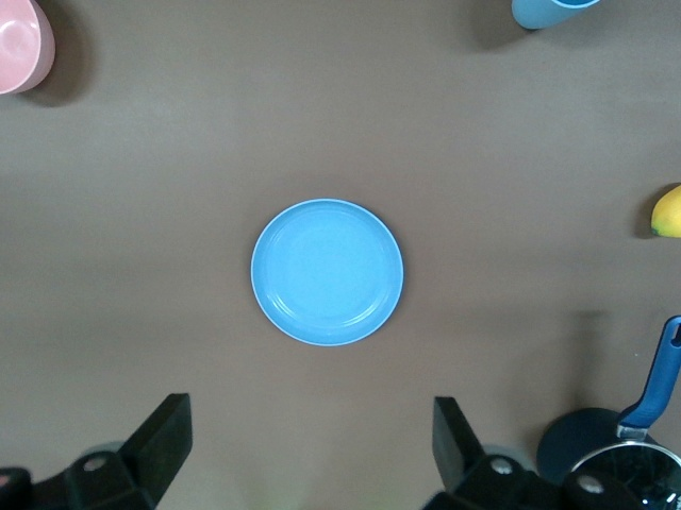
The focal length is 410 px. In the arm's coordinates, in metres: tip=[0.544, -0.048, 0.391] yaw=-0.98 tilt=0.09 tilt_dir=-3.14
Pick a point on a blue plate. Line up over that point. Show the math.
Blue plate: pixel (327, 271)
Spot straight below the gripper: (347, 244)
Gap right in the image ≈ -0.028 m
Gap up in the image ≈ -0.037 m
Image right, in the arm's axes = (cos(yaw), sin(yaw)) = (cos(-0.98), sin(-0.98)) = (0.557, -0.830)
Image up, in the arm's axes = (-sin(yaw), cos(yaw)) = (0.830, 0.557)
Move = gap right × image right + gap up × image up = -0.028 × (0.557, -0.830) + (-0.037) × (0.830, 0.557) = (-0.046, 0.003) m
Goal = tip + move = (0.544, -0.048) + (-0.046, 0.003) = (0.498, -0.045) m
Length of the move = √((-0.046)² + 0.003²) = 0.046 m
Lined up to begin with (within 0.02 m)? 0.046 ≥ 0.02, so no
